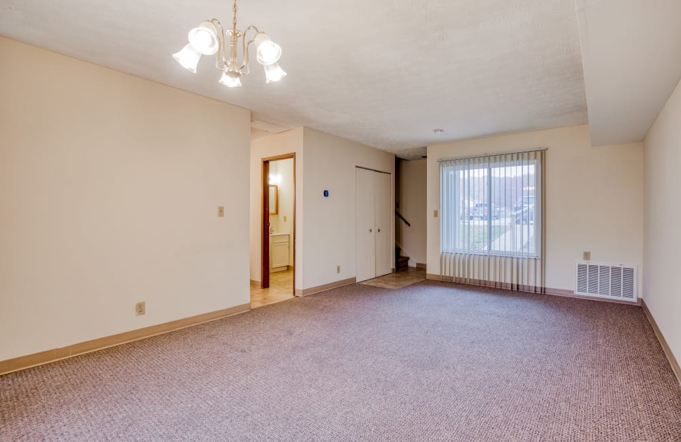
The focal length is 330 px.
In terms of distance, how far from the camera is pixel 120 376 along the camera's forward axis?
97.1 inches

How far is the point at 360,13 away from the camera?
217 cm

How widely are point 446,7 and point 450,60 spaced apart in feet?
2.43

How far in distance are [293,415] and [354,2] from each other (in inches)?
99.6

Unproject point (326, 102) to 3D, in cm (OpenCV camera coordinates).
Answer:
(-16, -136, 383)

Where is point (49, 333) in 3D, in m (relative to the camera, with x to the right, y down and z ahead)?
(-2.34, 0.90, 2.68)

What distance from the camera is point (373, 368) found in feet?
8.50

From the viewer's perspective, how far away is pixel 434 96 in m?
3.63

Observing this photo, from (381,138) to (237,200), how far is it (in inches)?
106

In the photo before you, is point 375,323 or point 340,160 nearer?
point 375,323

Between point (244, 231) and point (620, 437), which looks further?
point (244, 231)

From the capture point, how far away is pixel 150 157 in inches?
129

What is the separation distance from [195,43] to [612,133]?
4455mm

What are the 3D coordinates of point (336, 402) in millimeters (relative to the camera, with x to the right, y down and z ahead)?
(-24, 1151, 2119)

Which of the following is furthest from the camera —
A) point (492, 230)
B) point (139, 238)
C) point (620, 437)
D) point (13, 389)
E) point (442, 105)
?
point (492, 230)

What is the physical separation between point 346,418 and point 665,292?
302 centimetres

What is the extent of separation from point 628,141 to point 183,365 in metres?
5.62

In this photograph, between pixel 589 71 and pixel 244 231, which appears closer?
pixel 589 71

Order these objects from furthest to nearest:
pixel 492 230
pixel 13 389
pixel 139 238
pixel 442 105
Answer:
pixel 492 230 > pixel 442 105 > pixel 139 238 > pixel 13 389

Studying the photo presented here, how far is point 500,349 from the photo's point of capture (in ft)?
9.73

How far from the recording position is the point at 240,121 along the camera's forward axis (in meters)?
4.07

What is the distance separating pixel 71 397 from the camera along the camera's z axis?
7.15ft

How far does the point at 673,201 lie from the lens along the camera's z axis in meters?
2.64
